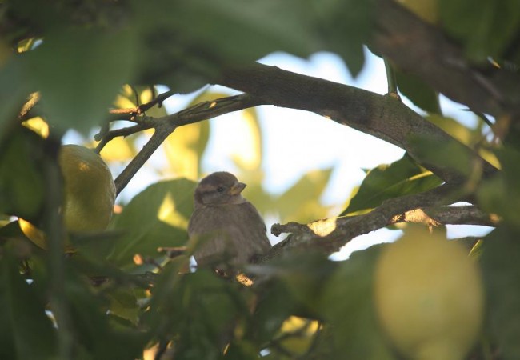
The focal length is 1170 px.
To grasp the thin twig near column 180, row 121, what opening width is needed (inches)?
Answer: Maybe 0.6 in.
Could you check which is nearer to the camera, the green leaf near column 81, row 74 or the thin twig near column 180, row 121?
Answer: The nearer one is the green leaf.
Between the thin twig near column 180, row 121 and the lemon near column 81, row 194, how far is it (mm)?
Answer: The distance is about 216 mm.
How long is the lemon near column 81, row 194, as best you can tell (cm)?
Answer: That's around 9.4 cm.
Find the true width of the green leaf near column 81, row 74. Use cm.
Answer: I'd put it at 5.3 cm.
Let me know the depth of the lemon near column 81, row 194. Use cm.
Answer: Around 102.2 cm.
